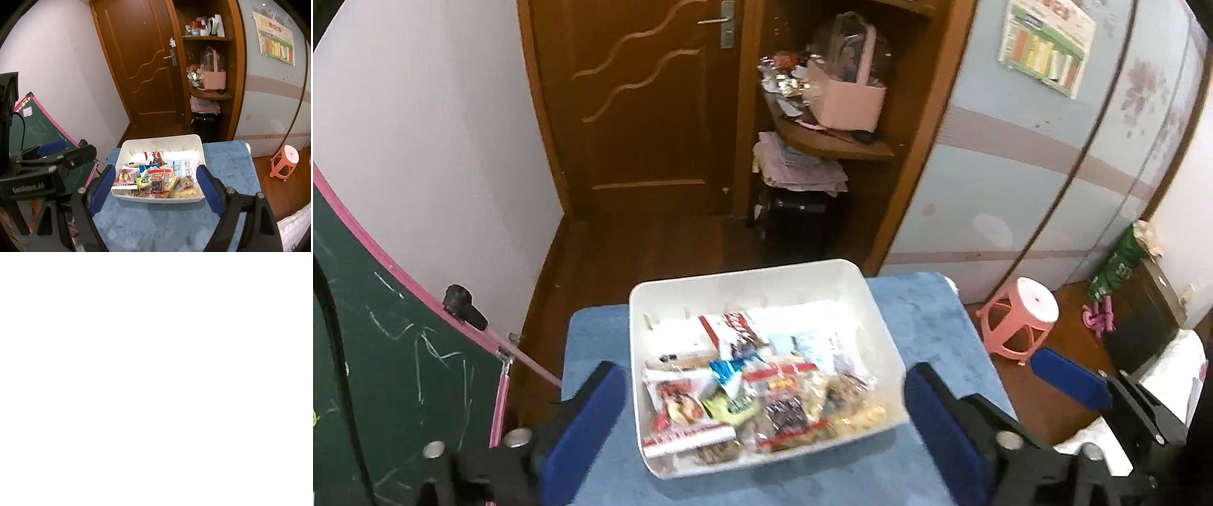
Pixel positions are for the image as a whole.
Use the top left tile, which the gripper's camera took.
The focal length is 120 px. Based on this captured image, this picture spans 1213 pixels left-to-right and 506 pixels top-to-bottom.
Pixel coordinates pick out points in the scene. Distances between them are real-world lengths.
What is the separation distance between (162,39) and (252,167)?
1291 mm

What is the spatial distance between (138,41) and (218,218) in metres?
1.501

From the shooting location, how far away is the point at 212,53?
593 millimetres

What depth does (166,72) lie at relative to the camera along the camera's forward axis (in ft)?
3.962

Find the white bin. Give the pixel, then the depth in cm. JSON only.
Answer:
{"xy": [161, 201], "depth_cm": 30.8}

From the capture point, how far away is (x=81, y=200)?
65 millimetres

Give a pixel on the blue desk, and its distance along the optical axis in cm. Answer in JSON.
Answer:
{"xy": [156, 219], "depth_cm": 31.4}

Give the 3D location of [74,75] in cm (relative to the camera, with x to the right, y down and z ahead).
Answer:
(-72.2, -51.4, 77.5)

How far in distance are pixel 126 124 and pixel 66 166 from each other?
169.2 cm

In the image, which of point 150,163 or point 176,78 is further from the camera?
point 176,78

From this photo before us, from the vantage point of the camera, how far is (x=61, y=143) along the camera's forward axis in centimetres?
16.1

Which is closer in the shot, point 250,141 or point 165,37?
point 250,141

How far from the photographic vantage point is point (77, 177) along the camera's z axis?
57.4 cm

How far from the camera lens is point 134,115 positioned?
1.738 meters

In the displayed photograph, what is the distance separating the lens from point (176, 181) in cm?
35.0

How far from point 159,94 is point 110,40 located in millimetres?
945

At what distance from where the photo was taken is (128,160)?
50.8 centimetres

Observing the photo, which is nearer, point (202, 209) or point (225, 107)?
point (202, 209)

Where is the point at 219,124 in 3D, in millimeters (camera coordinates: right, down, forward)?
(626, -84, 1052)
